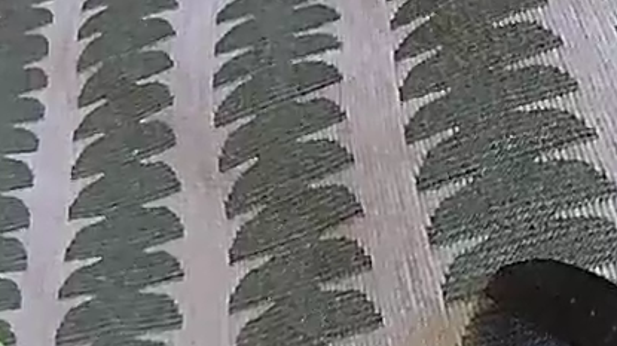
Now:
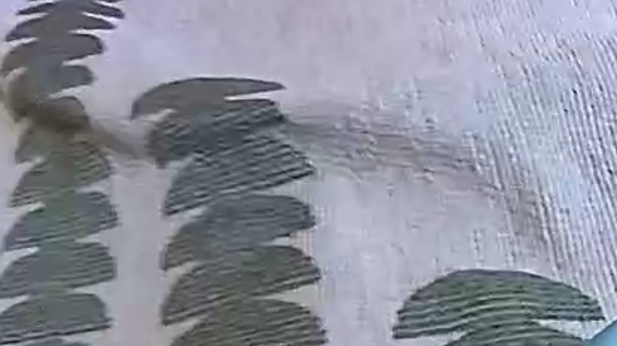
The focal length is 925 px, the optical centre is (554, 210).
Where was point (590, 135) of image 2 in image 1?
out of view
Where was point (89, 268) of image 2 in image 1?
out of view
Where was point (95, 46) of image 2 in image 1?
out of view
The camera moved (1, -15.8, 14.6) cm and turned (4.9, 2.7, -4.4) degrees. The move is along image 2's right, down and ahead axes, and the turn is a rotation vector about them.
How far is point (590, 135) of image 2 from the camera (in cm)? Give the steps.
Match in image 1: out of view, so can't triangulate
Depth: about 22.3 cm
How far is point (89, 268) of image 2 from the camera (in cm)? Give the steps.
Match in image 1: out of view, so can't triangulate
Depth: about 23.0 cm
